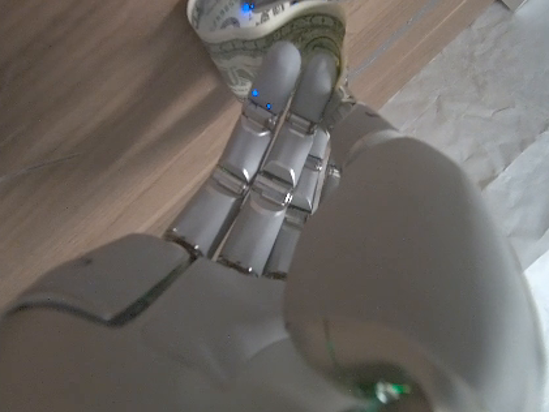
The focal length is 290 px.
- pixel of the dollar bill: (267, 31)
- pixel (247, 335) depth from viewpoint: 2.3 in
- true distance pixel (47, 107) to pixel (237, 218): 3.3 in
